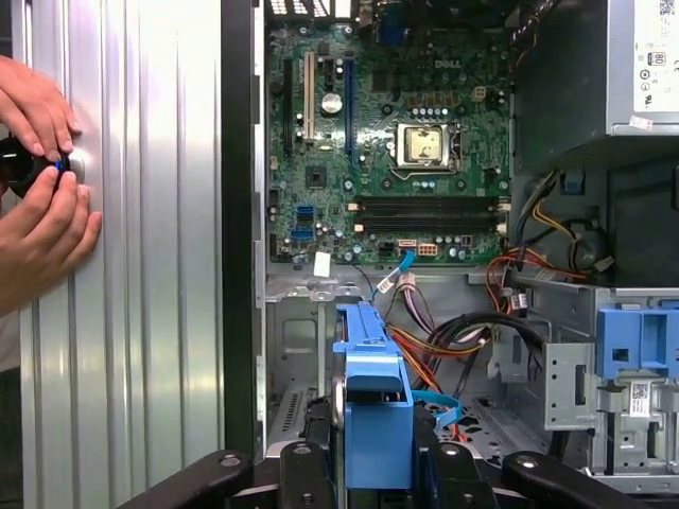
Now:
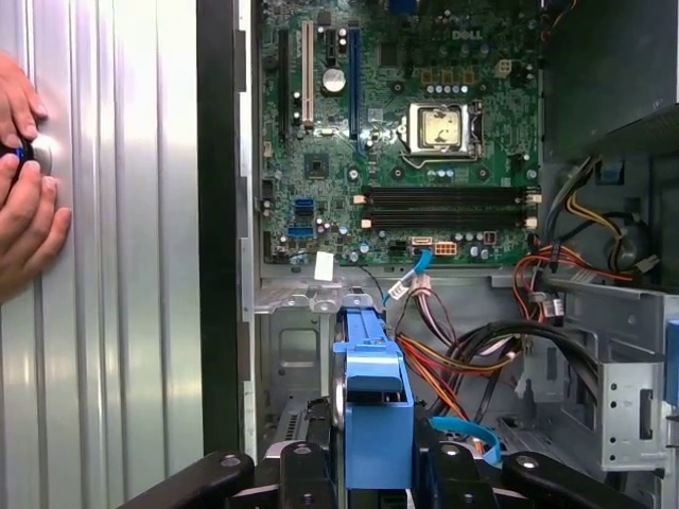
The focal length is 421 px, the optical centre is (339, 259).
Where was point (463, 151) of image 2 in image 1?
[443, 165]
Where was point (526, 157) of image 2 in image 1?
[498, 171]
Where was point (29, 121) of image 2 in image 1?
[66, 137]
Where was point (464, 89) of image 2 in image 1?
[444, 111]
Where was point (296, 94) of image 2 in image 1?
[299, 116]
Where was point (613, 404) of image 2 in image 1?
[554, 376]
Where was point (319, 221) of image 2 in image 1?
[318, 225]
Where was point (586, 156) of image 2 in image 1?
[550, 170]
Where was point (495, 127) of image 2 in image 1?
[472, 144]
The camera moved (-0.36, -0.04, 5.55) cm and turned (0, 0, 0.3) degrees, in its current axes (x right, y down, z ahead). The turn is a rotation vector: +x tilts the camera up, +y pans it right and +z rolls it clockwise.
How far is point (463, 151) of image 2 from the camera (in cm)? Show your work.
Same point in image 1: (443, 165)
Lens distortion: small
With the camera's turn undone = (443, 165) rotated by (0, 0, -0.3) degrees = (443, 164)
Parallax in x = 443 − 463 = -20 px
Pixels from centre = 443 − 339 = 104 px
Depth = (focal length × move right − pixels from centre × move ahead) ÷ parallax = (421 × (-0.36) − 104 × 5.55) ÷ (-20) = (-151.56 − 577.2) ÷ (-20) = -728.76 ÷ (-20) = 36.4 cm
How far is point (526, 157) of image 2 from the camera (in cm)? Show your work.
Same point in image 1: (498, 171)
Lens distortion: small
With the camera's turn undone = (498, 171) rotated by (0, 0, -0.3) degrees = (498, 170)
Parallax in x = 498 − 526 = -28 px
Pixels from centre = 498 − 339 = 159 px
Depth = (focal length × move right − pixels from centre × move ahead) ÷ parallax = (421 × (-0.36) − 159 × 5.55) ÷ (-28) = (-151.56 − 882.45) ÷ (-28) = -1034.01 ÷ (-28) = 36.9 cm
